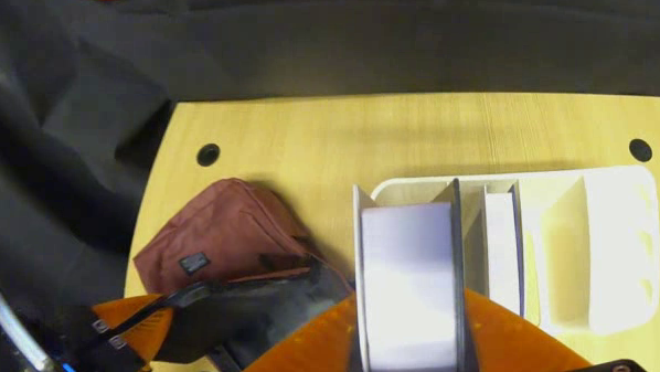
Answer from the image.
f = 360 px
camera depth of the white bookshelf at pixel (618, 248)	30.2cm
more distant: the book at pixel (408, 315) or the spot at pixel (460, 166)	the spot at pixel (460, 166)
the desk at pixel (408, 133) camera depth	61.1cm
